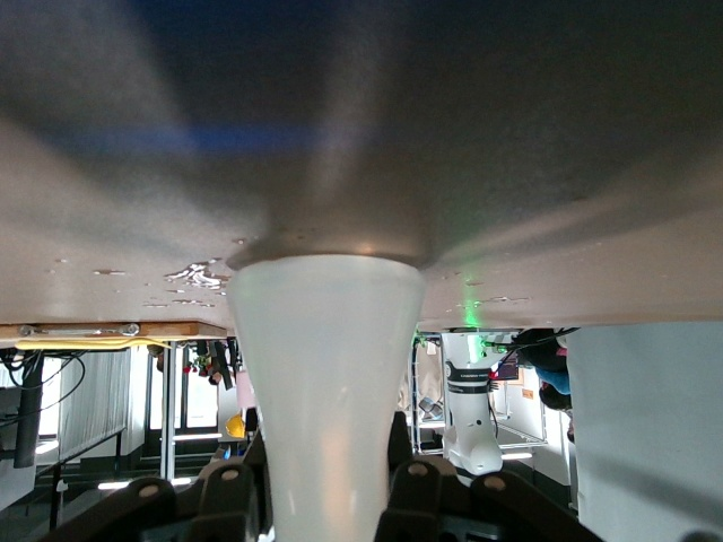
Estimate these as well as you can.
What's the camera depth reading for the spot at [338, 404]? A rough figure will do. Use a full sentence.
From where the picture was taken, the spot at [338, 404] is about 11 centimetres away.
What's the range from the camera to the spot at [189, 491]? A rough figure will do. Use a full sentence.
The photo places the spot at [189, 491] at a depth of 11 centimetres.
From this vantage point, how far off is the spot at [650, 149]? A rough figure will do. Use a full sentence.
From the viewpoint of this photo, the spot at [650, 149] is 7 centimetres away.
Is the spot at [441, 305] located more distant from the camera compared to the spot at [353, 153]? Return a boolean.
true
What is the Euclidean distance between the spot at [10, 207] and the spot at [189, 491]? A rough figure will do. Use a full sentence.
The spot at [189, 491] lies at a distance from the spot at [10, 207] of about 8 centimetres.
Given 5 centimetres, is the spot at [10, 207] nearer the camera than that? Return a boolean.
false
